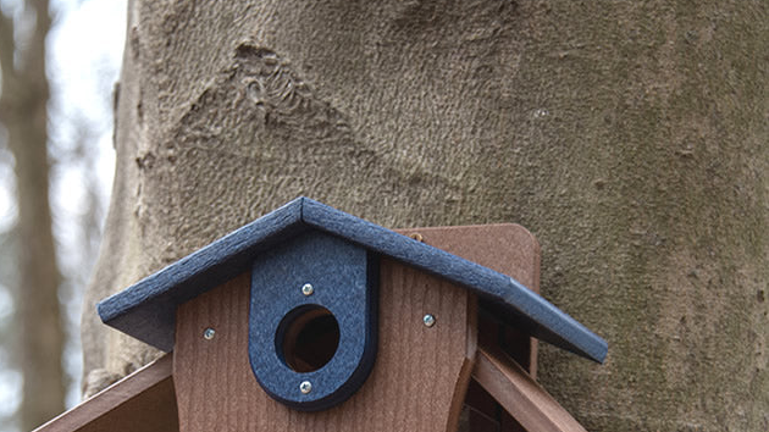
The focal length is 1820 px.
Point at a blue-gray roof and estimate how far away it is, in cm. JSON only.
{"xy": [299, 216], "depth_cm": 105.5}
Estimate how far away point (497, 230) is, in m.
1.14
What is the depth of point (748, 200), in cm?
117.8
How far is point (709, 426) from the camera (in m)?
1.13
